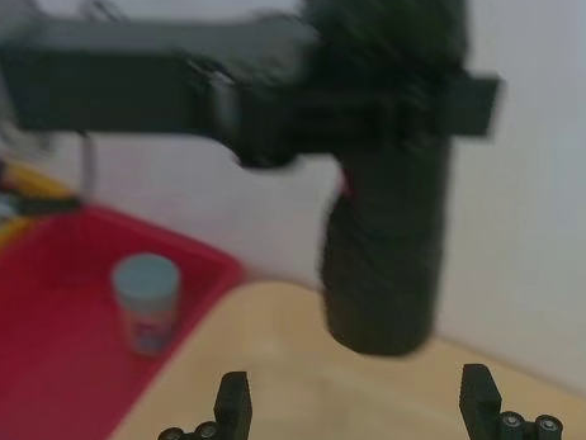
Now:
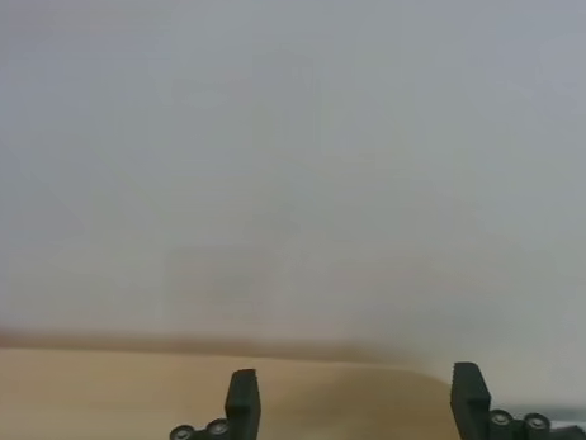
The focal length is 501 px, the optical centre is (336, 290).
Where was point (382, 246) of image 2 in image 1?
out of view
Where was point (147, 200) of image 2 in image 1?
[489, 236]
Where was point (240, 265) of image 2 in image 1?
[516, 296]
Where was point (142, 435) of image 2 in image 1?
[378, 397]
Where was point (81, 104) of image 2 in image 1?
[497, 173]
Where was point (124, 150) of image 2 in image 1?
[500, 203]
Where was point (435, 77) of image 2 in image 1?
out of view
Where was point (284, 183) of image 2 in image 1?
[583, 250]
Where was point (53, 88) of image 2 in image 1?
[489, 161]
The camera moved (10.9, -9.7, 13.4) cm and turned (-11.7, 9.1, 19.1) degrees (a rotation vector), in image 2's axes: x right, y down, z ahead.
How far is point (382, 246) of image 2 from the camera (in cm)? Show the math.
Match in image 1: out of view, so can't triangulate
Depth ≈ 24.5 cm
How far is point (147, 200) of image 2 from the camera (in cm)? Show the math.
Match in image 1: (489, 236)
Lens distortion: small
Corrected for the turn = (489, 236) rotated by (11.7, -9.1, -19.1) degrees = (369, 98)
Disparity in x = 369 - 147 = 222 px
Pixels from centre = 369 - 336 = 33 px
Depth = (focal length * move right - pixels from centre * move ahead) / disparity = (501 * 10.9 - 33 * 13.4) / 222 = (5460.9 - 442.2) / 222 = 5018.7 / 222 = 22.6 cm
